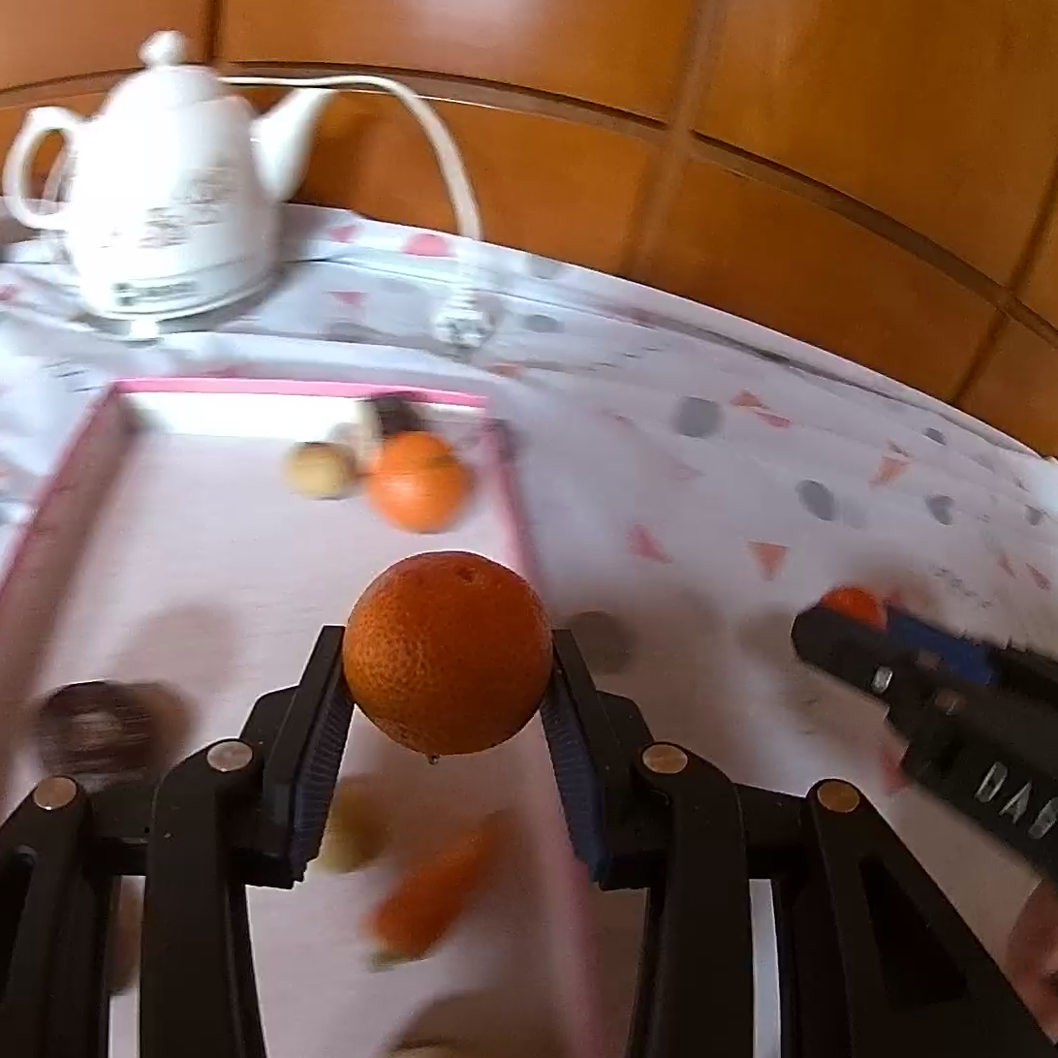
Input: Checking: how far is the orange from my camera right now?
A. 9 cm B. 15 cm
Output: A.
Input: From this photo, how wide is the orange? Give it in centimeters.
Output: 4 cm
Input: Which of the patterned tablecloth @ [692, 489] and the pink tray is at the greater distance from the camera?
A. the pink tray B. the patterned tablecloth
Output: B.
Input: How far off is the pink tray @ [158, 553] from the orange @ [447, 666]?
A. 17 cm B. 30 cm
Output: A.
